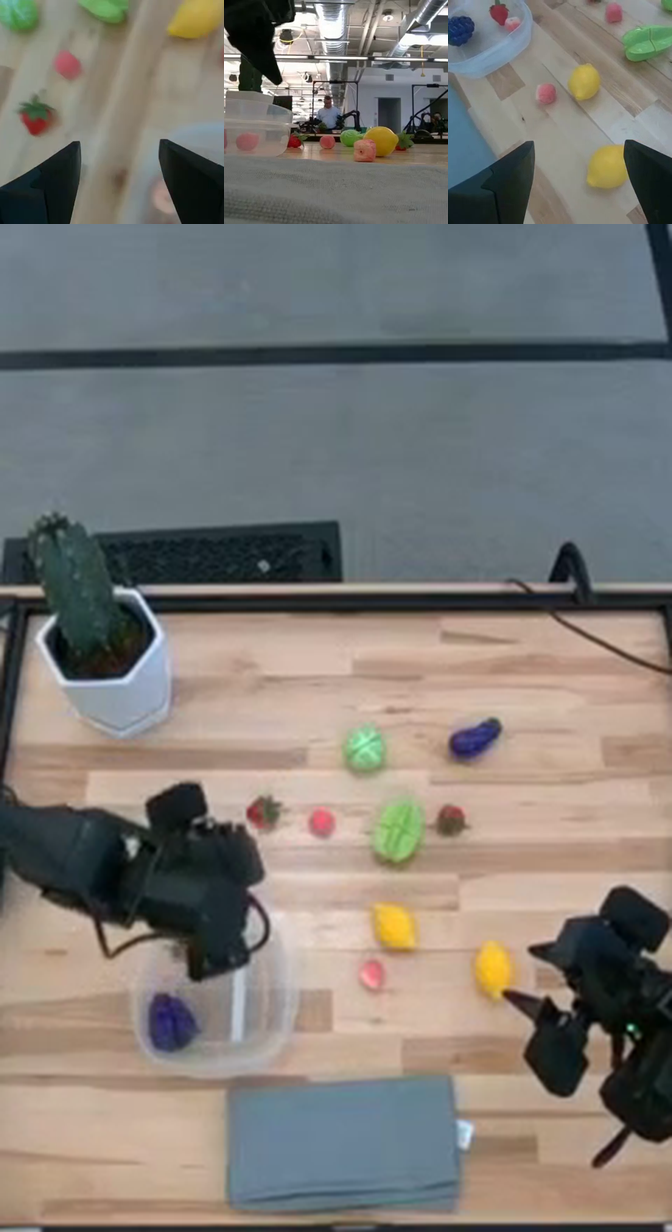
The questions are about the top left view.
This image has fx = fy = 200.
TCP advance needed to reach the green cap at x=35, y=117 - 0.102 m
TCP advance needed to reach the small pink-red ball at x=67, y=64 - 0.138 m
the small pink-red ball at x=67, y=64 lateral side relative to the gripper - Left
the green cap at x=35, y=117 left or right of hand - Left
